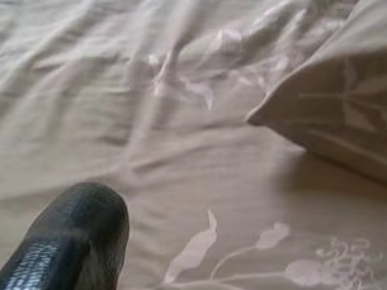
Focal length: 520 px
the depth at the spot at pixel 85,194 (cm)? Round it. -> Around 9 cm.
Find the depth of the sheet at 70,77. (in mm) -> 533 mm or so.
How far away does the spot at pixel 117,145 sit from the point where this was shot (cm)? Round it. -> 48 cm from the camera.
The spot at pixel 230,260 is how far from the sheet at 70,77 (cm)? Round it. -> My estimate is 26 cm.
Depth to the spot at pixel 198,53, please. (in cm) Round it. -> That's 53 cm.
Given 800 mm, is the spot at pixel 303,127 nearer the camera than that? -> yes
